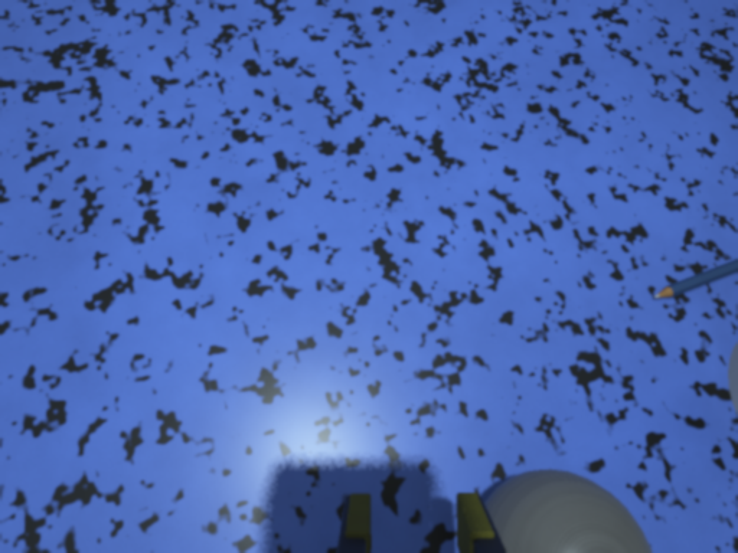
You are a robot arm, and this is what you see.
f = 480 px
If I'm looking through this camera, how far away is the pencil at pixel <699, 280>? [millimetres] Approximately 272 mm
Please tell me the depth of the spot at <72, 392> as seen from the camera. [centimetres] Approximately 22.9 cm
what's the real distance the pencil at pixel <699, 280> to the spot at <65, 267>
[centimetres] Approximately 34.5 cm
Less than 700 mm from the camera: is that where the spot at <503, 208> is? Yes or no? Yes
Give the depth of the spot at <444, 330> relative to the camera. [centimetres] Approximately 25.5 cm
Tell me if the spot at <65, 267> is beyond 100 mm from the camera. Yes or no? Yes
